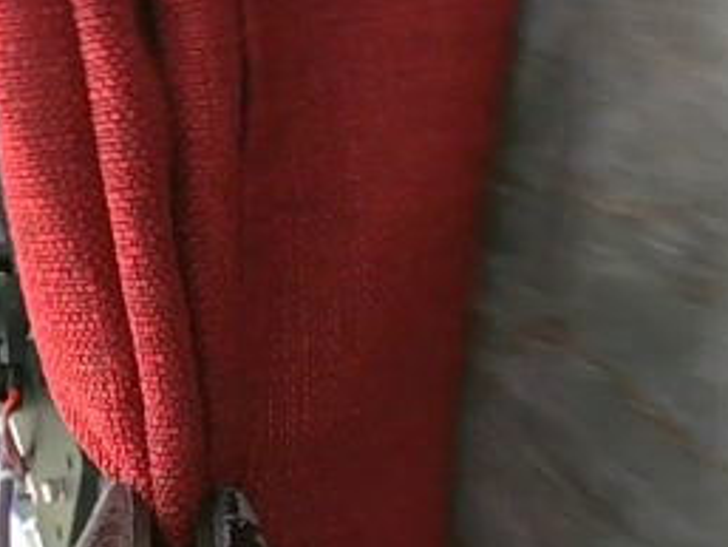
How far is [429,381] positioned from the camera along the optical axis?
170 millimetres

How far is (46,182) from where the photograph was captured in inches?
5.03

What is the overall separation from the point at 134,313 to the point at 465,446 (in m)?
0.08

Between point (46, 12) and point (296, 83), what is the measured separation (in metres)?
0.03

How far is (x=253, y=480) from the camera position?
14.7cm

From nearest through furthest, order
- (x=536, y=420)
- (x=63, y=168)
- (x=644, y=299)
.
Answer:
1. (x=63, y=168)
2. (x=644, y=299)
3. (x=536, y=420)

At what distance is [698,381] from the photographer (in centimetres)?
14.3

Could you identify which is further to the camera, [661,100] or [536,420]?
[536,420]

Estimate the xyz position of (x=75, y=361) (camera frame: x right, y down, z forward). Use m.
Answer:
(-0.035, 0.011, 0.131)

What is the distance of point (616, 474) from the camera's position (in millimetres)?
156

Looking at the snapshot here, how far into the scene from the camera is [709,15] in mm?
138

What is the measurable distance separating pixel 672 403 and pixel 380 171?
48 millimetres

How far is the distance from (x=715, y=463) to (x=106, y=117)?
0.08m

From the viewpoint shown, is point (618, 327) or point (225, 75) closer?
point (225, 75)

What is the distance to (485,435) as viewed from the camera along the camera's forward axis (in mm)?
181

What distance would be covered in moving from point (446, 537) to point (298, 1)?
0.09 metres

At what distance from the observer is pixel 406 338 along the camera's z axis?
0.534 ft

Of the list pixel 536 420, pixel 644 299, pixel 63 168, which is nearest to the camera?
pixel 63 168

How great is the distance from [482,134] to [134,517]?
77mm

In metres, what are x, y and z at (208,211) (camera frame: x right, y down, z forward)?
(-0.019, -0.007, 0.132)

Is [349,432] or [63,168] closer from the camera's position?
[63,168]

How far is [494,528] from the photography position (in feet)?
0.59

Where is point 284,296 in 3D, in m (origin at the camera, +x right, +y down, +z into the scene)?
(-0.011, 0.003, 0.147)
